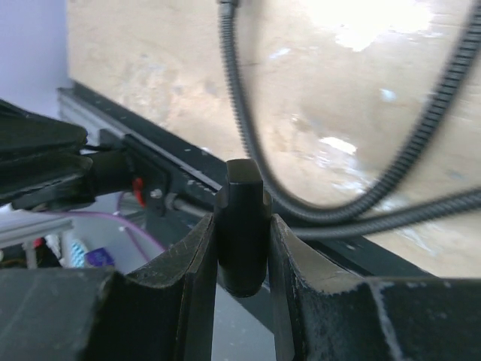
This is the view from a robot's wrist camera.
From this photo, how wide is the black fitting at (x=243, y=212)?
Looks like 2.3 centimeters.

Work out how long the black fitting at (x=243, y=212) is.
Maybe 6.4 centimeters.

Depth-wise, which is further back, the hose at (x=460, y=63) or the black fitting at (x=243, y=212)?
That would be the hose.

